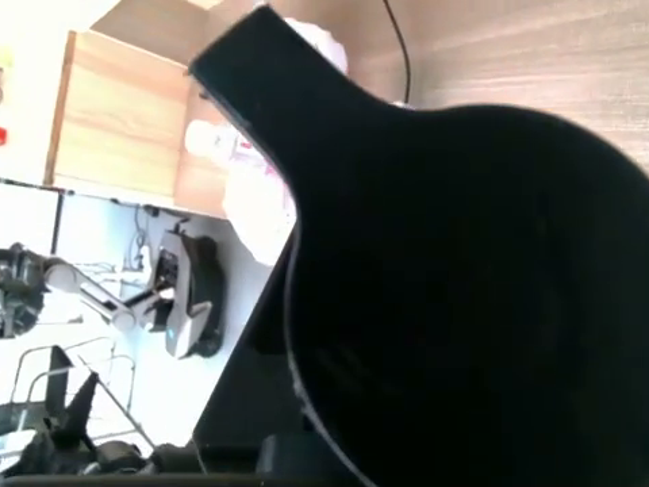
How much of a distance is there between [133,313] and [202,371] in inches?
18.61

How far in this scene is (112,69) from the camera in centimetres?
98.2

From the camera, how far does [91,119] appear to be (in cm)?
97.7

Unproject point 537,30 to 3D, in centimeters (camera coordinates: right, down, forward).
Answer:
(21.9, -21.9, 43.4)

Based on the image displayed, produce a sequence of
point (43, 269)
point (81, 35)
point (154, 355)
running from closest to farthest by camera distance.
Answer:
point (81, 35) < point (43, 269) < point (154, 355)

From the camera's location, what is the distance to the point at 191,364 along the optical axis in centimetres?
242.3

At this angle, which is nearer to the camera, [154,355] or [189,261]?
[189,261]

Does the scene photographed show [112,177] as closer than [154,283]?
Yes

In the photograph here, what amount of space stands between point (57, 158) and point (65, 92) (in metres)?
0.137

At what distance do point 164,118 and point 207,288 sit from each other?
47.42 inches

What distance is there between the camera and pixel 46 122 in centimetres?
96.4

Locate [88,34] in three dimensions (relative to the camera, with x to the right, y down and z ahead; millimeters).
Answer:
(-483, -432, 947)

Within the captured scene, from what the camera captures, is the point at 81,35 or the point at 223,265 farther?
the point at 223,265

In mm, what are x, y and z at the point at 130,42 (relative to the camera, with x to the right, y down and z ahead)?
(-412, -430, 976)

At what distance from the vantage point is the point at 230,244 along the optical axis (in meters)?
2.236

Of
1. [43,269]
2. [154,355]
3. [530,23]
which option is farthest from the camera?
[154,355]

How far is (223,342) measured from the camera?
2199mm

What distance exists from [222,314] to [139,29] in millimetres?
1461

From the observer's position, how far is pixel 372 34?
24.95 inches

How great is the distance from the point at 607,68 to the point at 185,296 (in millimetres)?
1959

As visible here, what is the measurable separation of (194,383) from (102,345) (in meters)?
1.249

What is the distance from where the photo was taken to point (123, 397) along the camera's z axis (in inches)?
122.46

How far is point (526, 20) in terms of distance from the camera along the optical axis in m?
0.445
